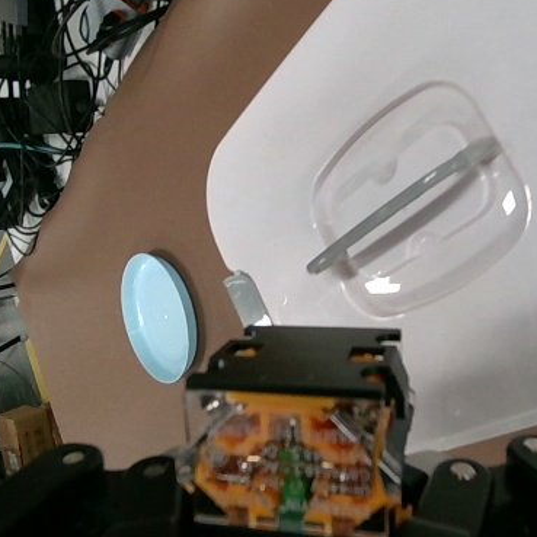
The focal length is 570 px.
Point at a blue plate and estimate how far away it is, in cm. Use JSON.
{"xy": [159, 313], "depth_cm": 78.8}
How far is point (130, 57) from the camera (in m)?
0.774
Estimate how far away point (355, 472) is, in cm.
9.5
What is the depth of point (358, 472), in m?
0.095
